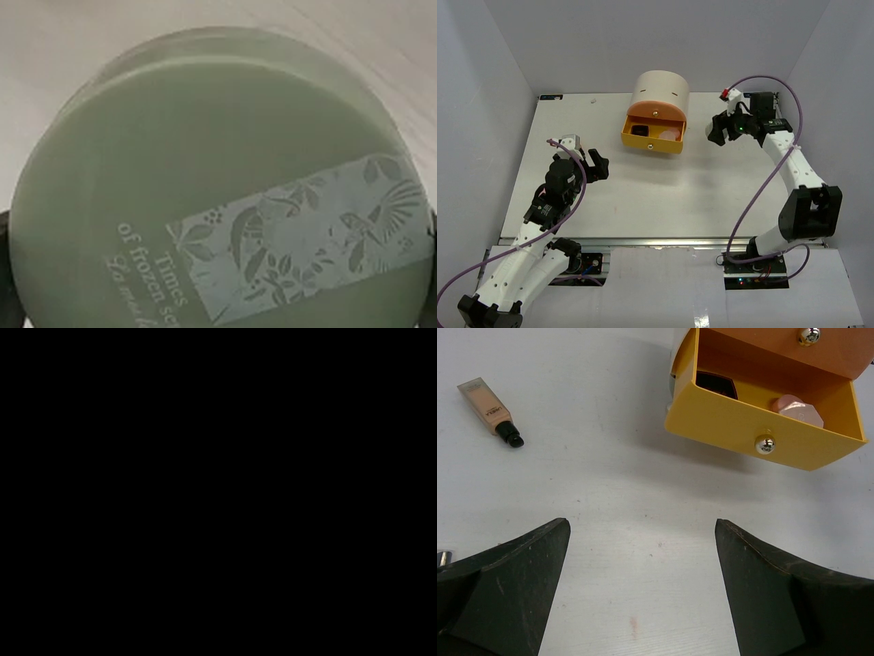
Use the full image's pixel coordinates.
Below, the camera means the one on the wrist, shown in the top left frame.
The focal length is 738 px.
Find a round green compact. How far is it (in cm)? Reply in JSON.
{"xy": [224, 228], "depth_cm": 12.6}
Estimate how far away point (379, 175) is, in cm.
12.3
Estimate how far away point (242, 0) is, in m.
0.35
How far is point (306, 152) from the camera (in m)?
0.12
